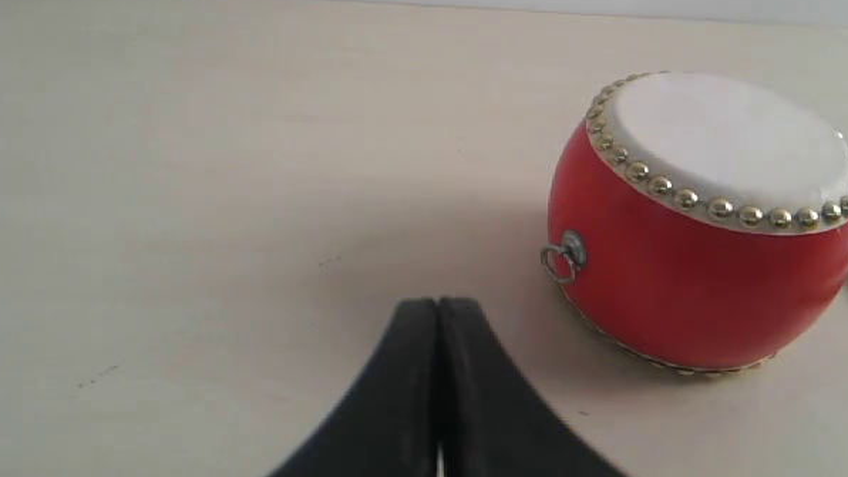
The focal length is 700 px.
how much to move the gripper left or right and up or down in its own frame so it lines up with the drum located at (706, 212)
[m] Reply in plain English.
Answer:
To line the gripper up with the drum located at (706, 212) in its own frame, it should move 0.108 metres to the right and 0.045 metres down.
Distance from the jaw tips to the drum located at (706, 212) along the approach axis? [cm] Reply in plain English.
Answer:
The forward distance from the fingertips along the gripper's axis to the drum located at (706, 212) is 15.3 centimetres.
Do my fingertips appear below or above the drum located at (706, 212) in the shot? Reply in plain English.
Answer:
In the shot, the fingertips are below the drum located at (706, 212).
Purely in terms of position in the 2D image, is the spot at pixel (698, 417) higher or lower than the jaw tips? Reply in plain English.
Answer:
The spot at pixel (698, 417) is lower in the 2D image.
